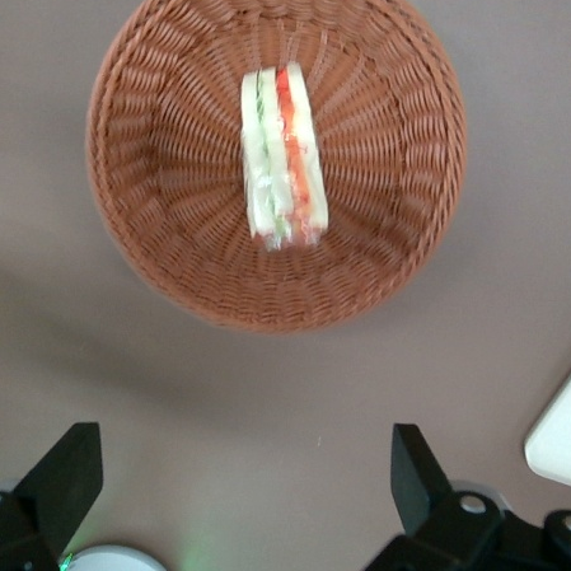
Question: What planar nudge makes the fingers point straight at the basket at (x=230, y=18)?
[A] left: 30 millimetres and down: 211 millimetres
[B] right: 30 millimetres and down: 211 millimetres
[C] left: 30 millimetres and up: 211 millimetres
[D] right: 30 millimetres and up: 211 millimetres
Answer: C

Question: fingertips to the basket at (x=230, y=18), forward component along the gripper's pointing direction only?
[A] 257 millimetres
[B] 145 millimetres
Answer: A

